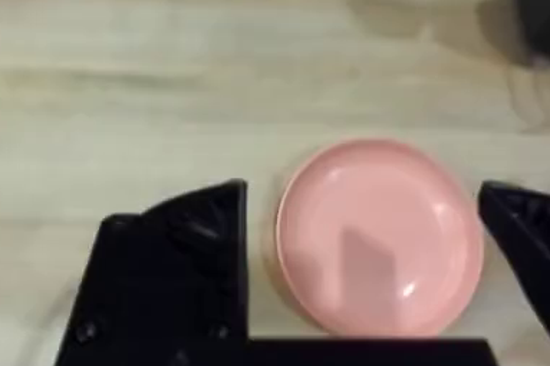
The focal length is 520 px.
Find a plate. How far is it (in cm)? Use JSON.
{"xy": [376, 236], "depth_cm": 46.4}
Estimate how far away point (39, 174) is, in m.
0.456
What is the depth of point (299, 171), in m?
0.455
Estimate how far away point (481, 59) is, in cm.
52.6
